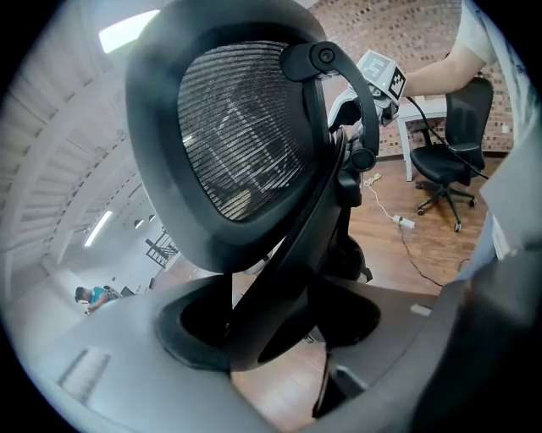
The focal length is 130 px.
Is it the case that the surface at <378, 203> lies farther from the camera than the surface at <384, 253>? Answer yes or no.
Yes
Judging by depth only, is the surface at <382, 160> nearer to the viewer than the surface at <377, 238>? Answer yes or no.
No
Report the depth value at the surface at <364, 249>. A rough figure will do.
About 990mm
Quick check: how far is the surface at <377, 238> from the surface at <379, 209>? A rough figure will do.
About 375mm
